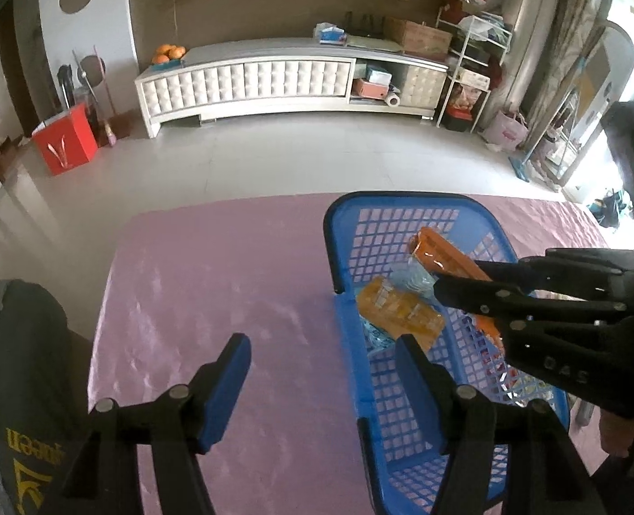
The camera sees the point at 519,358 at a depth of 3.0 inches.
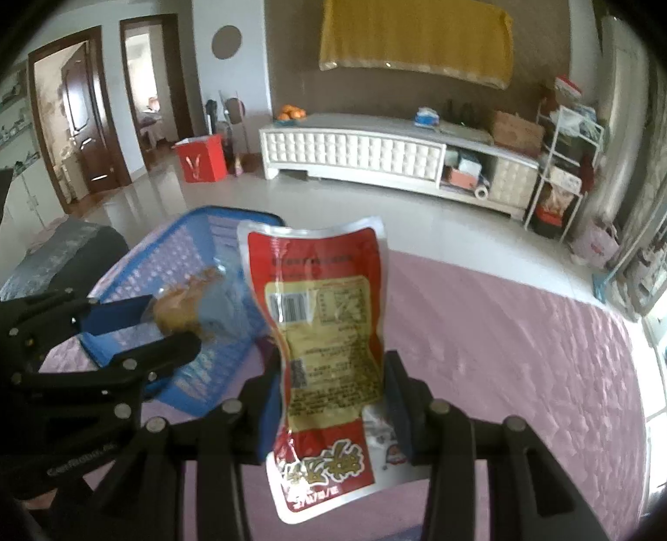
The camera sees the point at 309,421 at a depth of 4.1 inches.
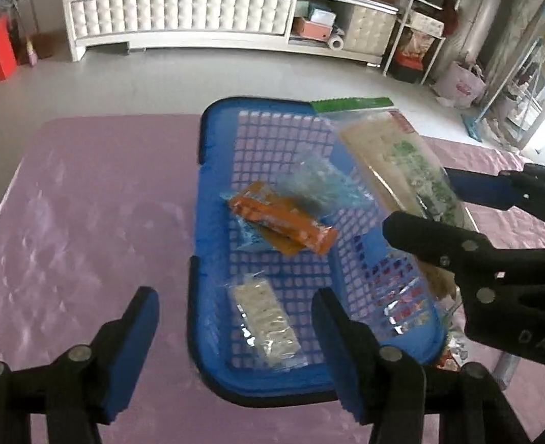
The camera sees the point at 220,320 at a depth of 10.9 inches.
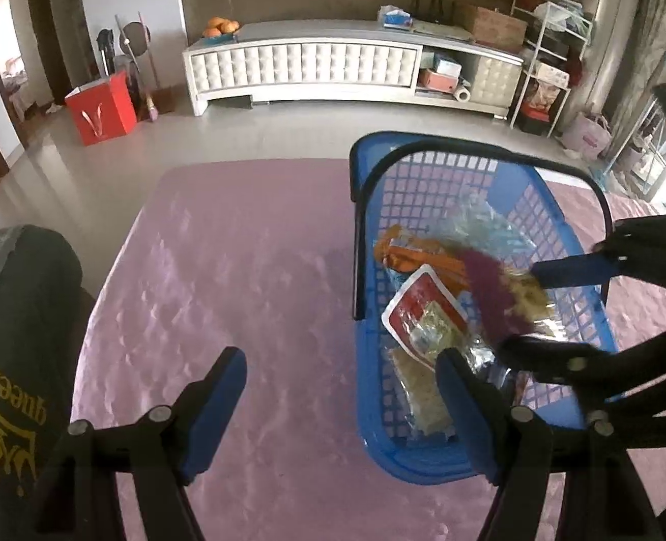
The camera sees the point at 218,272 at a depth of 11.9 inches.
